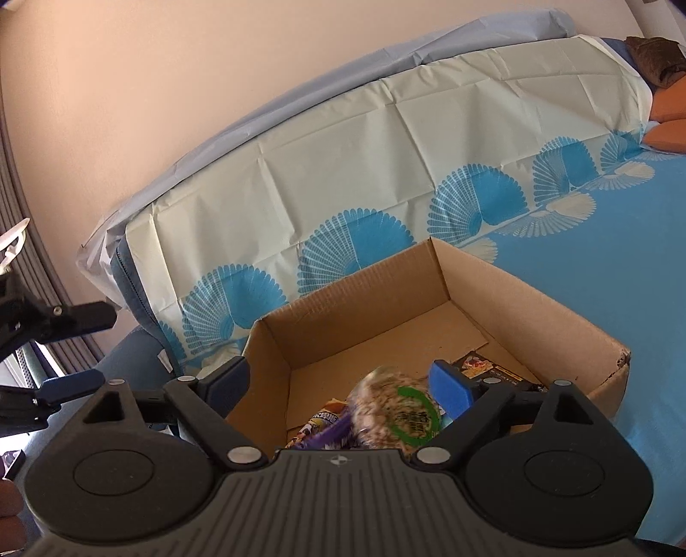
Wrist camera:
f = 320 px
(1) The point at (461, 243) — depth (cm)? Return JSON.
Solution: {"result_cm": 66.1}
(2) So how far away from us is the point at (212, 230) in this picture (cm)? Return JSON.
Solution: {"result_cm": 66.3}
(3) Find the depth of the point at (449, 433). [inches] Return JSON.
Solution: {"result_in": 2.5}
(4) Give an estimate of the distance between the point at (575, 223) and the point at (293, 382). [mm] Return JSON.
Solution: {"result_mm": 595}
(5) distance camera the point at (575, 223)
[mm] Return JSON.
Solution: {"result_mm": 497}
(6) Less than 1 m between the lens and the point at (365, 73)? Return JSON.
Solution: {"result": true}
